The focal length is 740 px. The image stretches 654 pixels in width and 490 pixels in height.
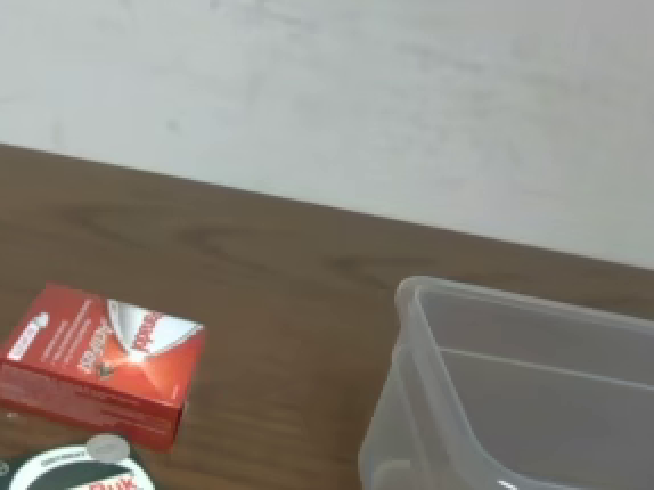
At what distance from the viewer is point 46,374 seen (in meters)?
0.315

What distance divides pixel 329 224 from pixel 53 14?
0.265 m

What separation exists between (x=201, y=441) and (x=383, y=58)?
35.7 centimetres

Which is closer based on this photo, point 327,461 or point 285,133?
point 327,461

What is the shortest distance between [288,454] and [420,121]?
34.6cm

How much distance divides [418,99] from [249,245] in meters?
0.186

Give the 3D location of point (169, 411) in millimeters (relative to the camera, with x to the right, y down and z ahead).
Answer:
(-71, 74, 321)

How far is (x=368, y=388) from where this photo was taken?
0.426 m

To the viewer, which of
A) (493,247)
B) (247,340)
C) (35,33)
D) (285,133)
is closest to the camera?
(247,340)

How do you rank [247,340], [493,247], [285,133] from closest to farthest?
1. [247,340]
2. [285,133]
3. [493,247]

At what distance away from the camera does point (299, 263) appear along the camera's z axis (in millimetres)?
539

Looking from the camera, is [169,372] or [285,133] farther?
[285,133]

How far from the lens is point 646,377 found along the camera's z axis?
355 millimetres

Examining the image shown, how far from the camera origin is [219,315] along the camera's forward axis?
44.8 centimetres

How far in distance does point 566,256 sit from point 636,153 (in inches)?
4.04

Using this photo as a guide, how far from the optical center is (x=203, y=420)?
1.181 feet

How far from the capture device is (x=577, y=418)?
35.8 centimetres

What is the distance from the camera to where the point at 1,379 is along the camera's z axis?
31.6 cm

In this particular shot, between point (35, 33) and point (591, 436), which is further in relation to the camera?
point (35, 33)

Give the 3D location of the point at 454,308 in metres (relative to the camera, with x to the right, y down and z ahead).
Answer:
(0.054, 0.028, 0.330)

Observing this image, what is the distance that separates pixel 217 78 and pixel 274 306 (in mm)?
205

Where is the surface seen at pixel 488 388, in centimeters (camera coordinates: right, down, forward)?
(7.3, 6.6, 34.6)

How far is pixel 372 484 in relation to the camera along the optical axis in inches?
13.02
